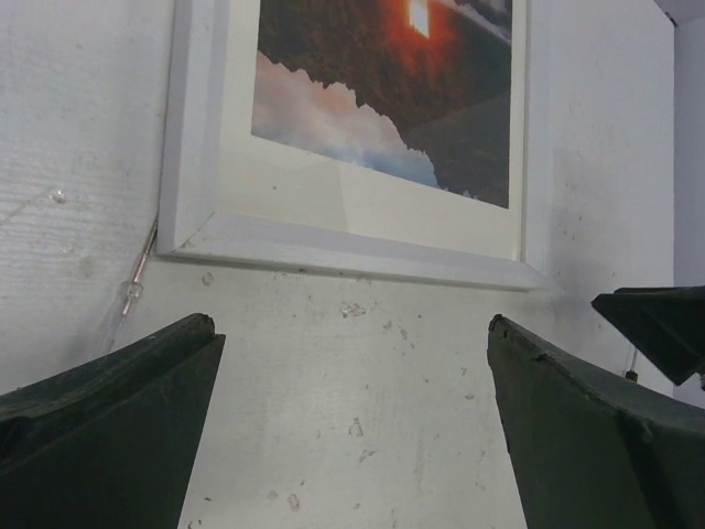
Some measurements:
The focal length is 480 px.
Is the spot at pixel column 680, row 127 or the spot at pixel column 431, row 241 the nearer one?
The spot at pixel column 431, row 241.
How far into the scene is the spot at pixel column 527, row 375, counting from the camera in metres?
0.109 m.
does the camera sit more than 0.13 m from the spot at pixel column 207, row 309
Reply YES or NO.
YES.
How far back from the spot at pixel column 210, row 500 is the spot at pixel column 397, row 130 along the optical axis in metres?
0.093 m.
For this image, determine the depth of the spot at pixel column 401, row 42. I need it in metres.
0.351 m.
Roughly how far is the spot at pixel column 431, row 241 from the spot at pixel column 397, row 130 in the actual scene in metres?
0.086 m.
